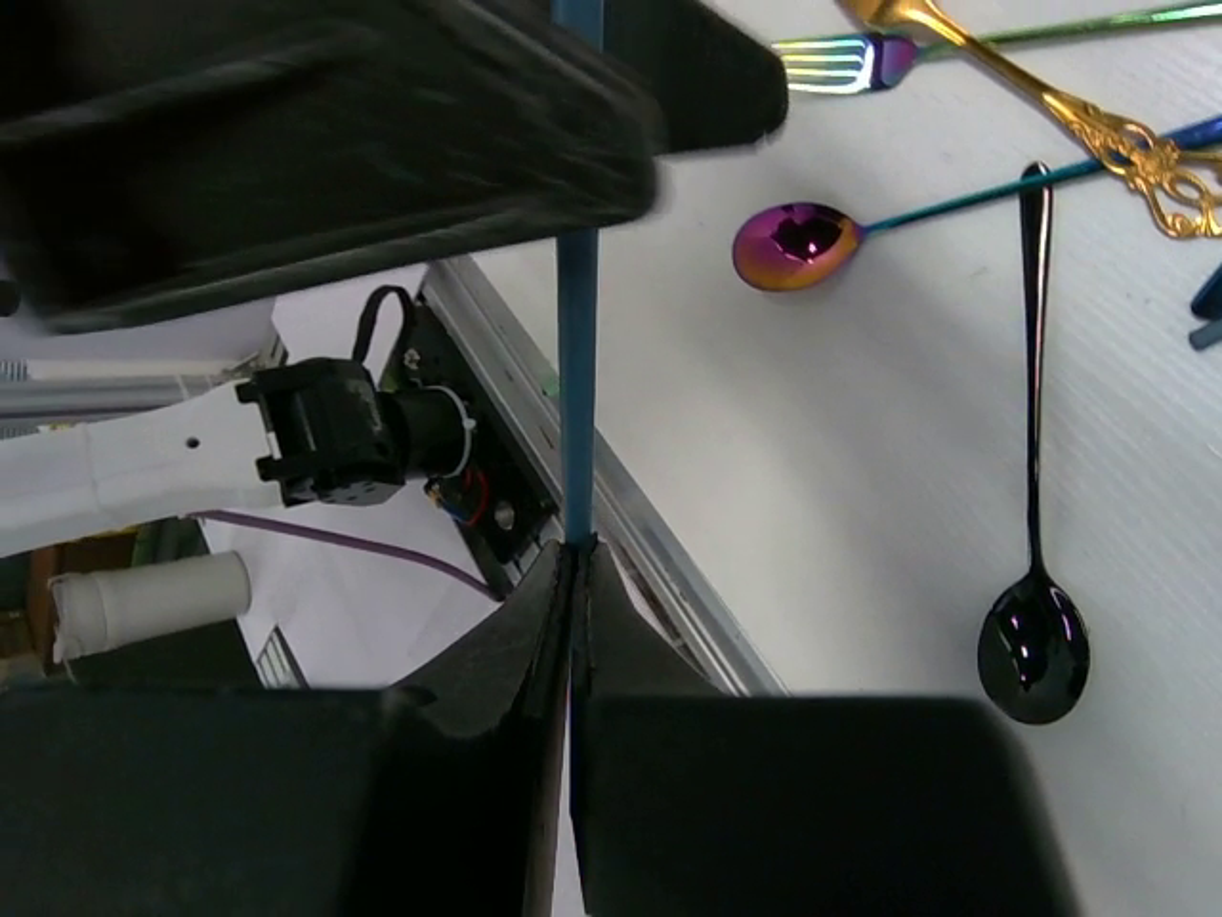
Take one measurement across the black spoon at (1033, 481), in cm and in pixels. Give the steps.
Real size ≈ 20.1 cm
Endpoints: (1033, 190), (1033, 723)
Size in the image = 723 − 190 = 533 px
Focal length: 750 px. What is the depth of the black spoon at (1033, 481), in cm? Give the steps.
Depth = focal length × real size ÷ size in the image = 750 × 20.1 ÷ 533 = 28.3 cm
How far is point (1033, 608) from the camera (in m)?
0.284
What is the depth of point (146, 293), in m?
0.092
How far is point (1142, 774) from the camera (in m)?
0.274
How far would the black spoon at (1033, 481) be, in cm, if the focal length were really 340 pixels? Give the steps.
Depth = focal length × real size ÷ size in the image = 340 × 20.1 ÷ 533 = 12.8 cm
